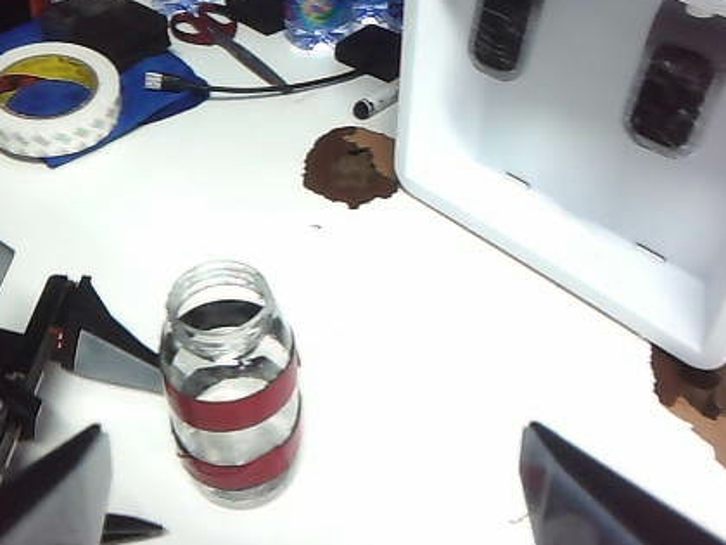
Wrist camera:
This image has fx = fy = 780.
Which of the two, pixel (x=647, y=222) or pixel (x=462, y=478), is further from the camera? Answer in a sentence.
Pixel (x=647, y=222) lies farther out.
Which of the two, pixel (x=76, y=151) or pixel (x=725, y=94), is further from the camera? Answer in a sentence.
Pixel (x=76, y=151) lies farther out.
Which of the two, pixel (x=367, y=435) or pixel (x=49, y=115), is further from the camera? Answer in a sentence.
Pixel (x=49, y=115) lies farther out.
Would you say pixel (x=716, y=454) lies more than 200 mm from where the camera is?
yes
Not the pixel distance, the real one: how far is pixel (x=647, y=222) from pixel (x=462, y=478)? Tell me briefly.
Estimated: 209 mm.
